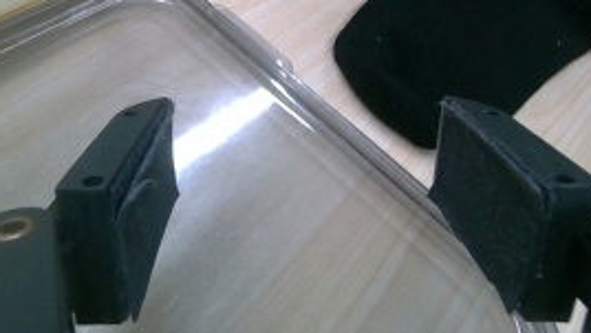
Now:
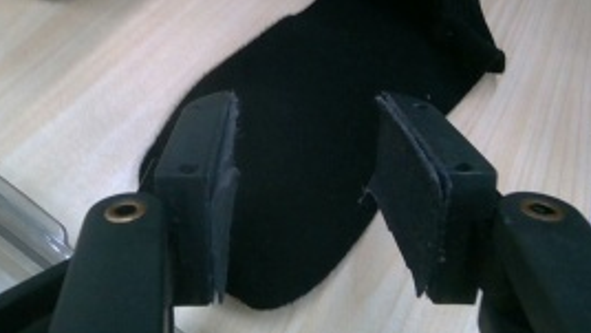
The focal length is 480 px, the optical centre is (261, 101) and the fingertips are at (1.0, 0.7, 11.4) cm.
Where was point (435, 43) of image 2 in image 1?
[566, 4]
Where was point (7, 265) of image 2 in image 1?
[244, 79]
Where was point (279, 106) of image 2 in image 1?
[438, 24]
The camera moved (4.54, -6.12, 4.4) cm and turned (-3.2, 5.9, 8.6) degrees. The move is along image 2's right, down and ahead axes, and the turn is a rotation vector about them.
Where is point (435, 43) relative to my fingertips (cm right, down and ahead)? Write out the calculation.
Same point in image 1: (566, 4)
Lens distortion: small
Without the rotation = (566, 4) rotated by (3.2, -5.9, -8.6) degrees = (486, -57)
Disparity in y = -57 − 43 = -100 px
Pixels from centre = -57 − 101 = -158 px
Depth = (focal length × move down − pixels from centre × move ahead) ÷ disparity = (480 × (-6.12) − (-158) × 4.4) ÷ (-100) = (-2937.6 − (-695.2)) ÷ (-100) = -2242.4 ÷ (-100) = 22.4 cm
Right of the camera = (x − centre x) × depth ÷ focal length = (435 − 261) × 22.4 ÷ 480 = 8.1 cm
Down from the camera = (y − centre y) × depth ÷ focal length = (43 − 101) × 22.4 ÷ 480 = -2.7 cm
From the fingertips = (right, down, depth) − fingertips = (8.1, -2.7, 22.4) − (1.0, 0.7, 11.4) = (7.1, -3.4, 11.0) cm
If I closed now, would that point be between the fingertips? no
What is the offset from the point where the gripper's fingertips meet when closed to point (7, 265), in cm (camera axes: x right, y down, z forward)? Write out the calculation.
Same point in image 1: (244, 79)
Lens distortion: small
Without the rotation = (244, 79) rotated by (3.2, -5.9, -8.6) degrees = (189, 58)
Disparity in y = 58 − 265 = -207 px
Pixels from centre = 58 − 101 = -43 px
Depth = (focal length × move down − pixels from centre × move ahead) ÷ disparity = (480 × (-6.12) − (-43) × 4.4) ÷ (-207) = (-2937.6 − (-189.2)) ÷ (-207) = -2748.4 ÷ (-207) = 13.3 cm
Right of the camera = (x − centre x) × depth ÷ focal length = (7 − 261) × 13.3 ÷ 480 = -7.0 cm
Down from the camera = (y − centre y) × depth ÷ focal length = (265 − 101) × 13.3 ÷ 480 = 4.5 cm
From the fingertips = (right, down, depth) − fingertips = (-7.0, 4.5, 13.3) − (1.0, 0.7, 11.4) = (-8.0, 3.8, 1.9) cm
If I closed now, would that point be between the fingertips? no
